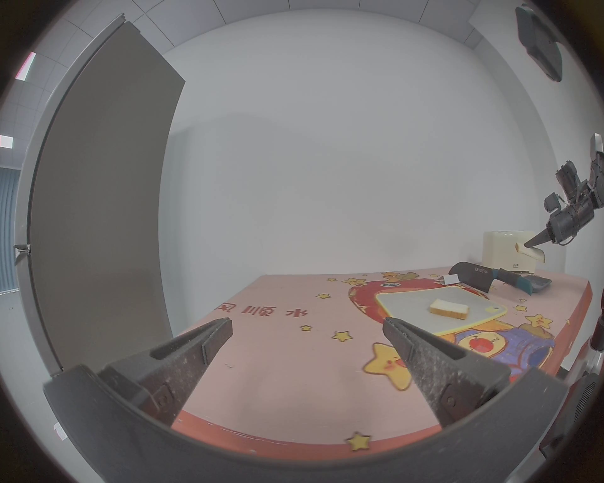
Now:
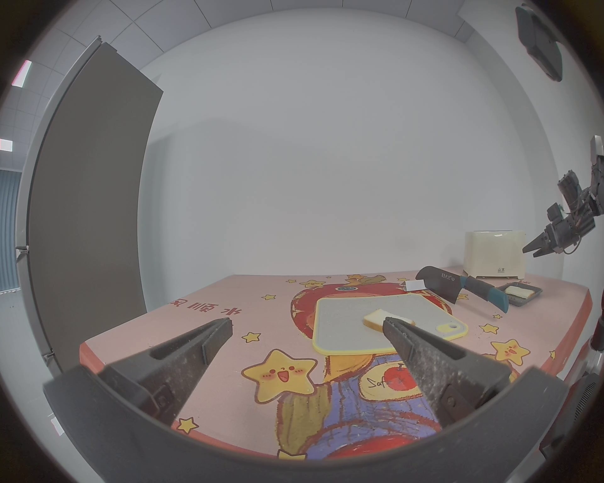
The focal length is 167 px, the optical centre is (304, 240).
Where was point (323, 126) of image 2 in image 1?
[354, 128]
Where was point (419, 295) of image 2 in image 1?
[456, 287]
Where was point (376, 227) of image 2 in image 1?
[406, 226]
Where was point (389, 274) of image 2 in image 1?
[419, 271]
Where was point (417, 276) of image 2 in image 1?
[450, 272]
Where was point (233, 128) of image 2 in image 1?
[262, 124]
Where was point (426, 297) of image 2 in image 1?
[463, 288]
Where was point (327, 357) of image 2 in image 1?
hidden
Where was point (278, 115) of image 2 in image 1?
[308, 114]
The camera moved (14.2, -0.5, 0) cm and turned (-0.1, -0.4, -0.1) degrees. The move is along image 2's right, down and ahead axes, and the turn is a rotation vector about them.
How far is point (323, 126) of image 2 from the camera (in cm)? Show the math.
In image 1: (354, 128)
Lens distortion: too large to triangulate
Estimated depth ≈ 63.0 cm
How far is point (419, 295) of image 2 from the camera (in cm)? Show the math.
In image 1: (456, 287)
Lens distortion: too large to triangulate
Estimated depth ≈ 34.7 cm
